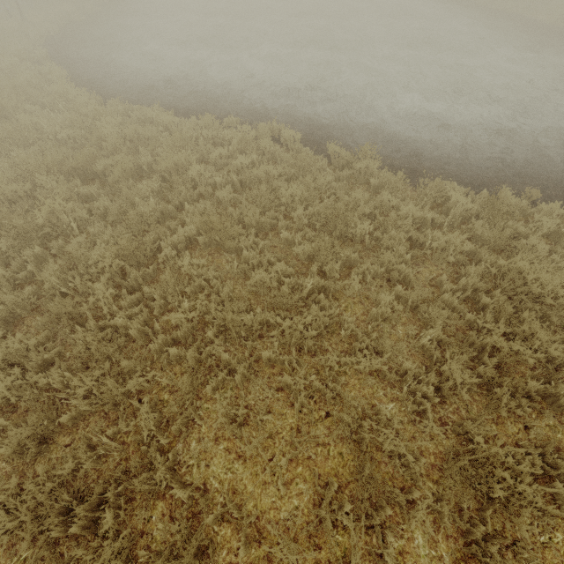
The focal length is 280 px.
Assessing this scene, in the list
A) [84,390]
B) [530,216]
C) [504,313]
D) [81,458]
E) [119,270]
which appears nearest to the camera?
[81,458]

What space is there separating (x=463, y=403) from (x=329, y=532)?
234 centimetres

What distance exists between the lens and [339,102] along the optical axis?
9.22 meters

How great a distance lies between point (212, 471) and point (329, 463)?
1375 millimetres

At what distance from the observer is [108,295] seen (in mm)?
3959

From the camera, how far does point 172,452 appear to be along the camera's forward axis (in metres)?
3.19

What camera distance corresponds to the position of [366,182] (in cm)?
655

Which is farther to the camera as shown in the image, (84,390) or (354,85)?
(354,85)

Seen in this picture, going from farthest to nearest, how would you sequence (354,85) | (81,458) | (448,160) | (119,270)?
(354,85)
(448,160)
(119,270)
(81,458)

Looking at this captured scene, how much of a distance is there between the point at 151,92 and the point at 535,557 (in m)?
13.4

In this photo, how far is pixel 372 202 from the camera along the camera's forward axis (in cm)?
556

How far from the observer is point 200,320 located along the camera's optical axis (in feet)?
14.7

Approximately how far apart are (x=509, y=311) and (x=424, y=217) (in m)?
2.19

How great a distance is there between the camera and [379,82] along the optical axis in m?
10.3

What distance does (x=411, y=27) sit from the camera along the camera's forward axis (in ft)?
46.7

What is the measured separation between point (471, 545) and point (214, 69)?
1439cm

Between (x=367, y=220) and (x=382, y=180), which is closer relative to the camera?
(x=367, y=220)

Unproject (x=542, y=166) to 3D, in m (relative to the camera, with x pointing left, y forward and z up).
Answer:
(-6.45, 6.98, 2.85)

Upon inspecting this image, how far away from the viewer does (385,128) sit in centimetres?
818

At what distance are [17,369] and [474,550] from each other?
5554mm

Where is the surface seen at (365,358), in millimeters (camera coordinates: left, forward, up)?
(-1115, 3777, -1021)

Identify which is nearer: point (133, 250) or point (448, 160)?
point (133, 250)

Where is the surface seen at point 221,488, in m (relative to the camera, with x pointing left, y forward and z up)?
(0.67, 3.15, -2.31)
